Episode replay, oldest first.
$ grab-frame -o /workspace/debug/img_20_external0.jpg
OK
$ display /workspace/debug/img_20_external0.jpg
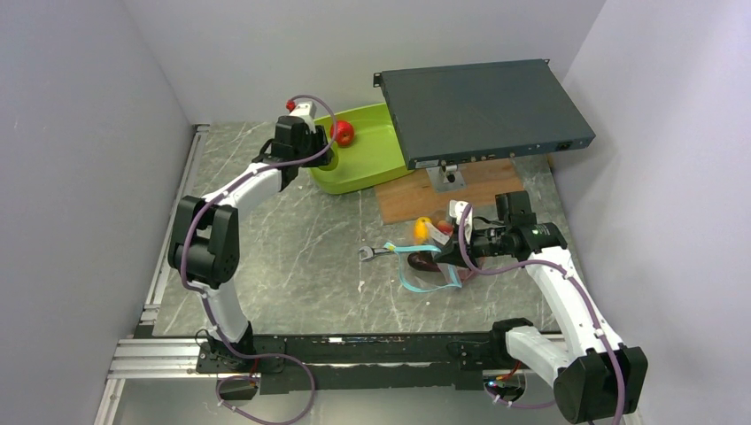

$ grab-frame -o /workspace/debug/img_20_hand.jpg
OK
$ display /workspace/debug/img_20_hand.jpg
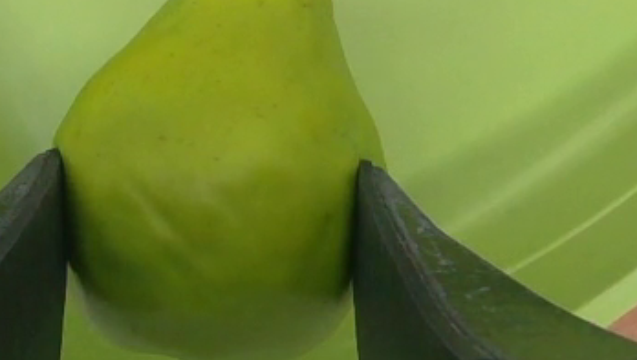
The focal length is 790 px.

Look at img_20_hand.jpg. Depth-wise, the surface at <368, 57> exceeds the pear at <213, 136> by 166 mm.
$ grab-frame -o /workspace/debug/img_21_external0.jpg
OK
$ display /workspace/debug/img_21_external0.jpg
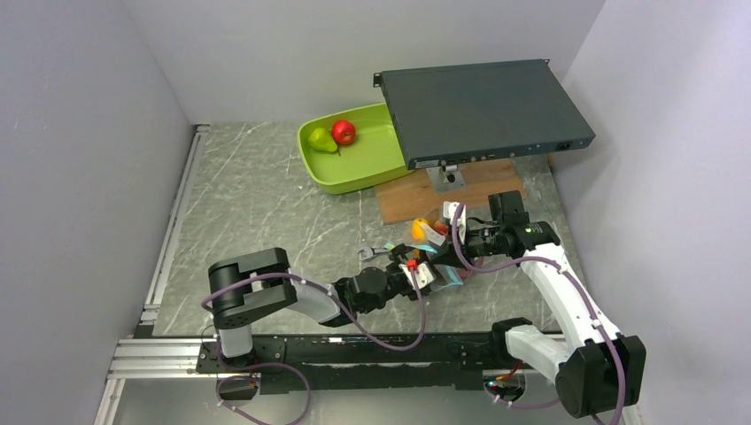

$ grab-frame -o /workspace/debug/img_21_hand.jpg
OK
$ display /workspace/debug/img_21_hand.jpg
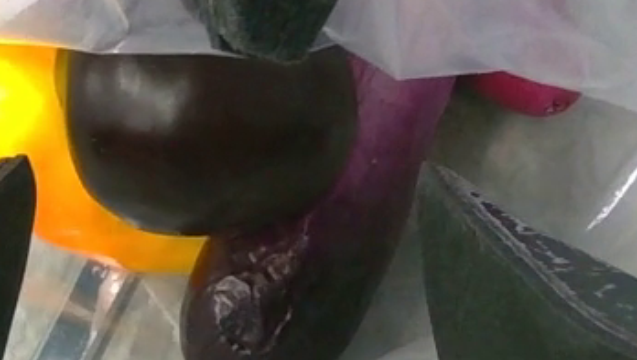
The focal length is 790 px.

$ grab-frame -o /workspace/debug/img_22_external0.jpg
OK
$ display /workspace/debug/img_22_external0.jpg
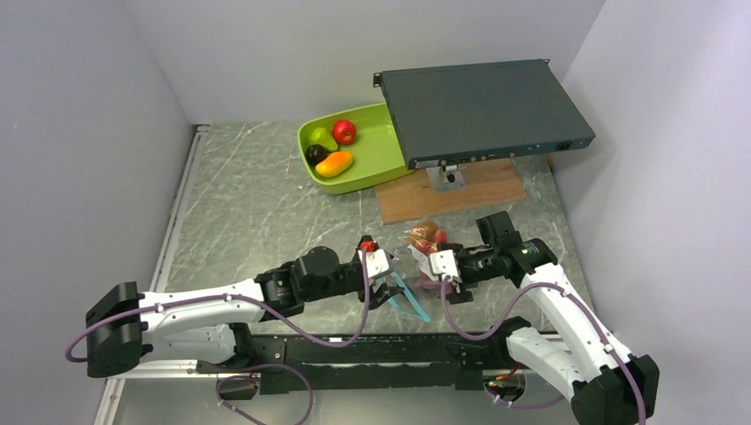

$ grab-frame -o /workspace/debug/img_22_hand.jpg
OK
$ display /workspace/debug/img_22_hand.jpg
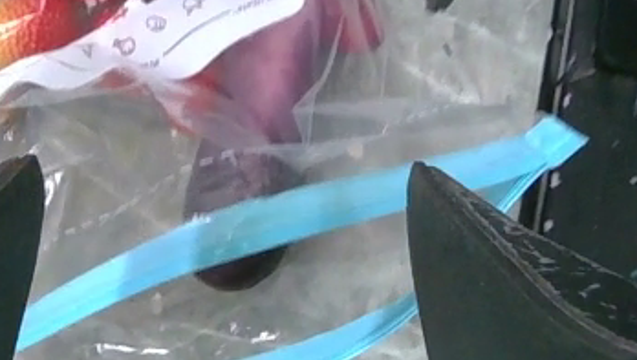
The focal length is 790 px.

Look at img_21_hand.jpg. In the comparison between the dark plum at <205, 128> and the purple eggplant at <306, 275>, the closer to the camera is the dark plum.
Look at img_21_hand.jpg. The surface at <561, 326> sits 83 mm from the camera.
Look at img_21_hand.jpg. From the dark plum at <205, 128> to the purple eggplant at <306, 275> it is 51 mm.
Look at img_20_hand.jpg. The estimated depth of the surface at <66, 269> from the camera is 113 mm.
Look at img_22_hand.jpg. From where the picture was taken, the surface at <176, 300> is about 327 mm away.
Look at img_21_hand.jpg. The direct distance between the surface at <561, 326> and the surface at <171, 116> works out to 93 mm.
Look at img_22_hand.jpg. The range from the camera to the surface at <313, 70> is 285 mm.
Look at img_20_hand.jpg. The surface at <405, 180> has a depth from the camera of 294 mm.
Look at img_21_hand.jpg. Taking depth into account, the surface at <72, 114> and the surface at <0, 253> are 44 mm apart.
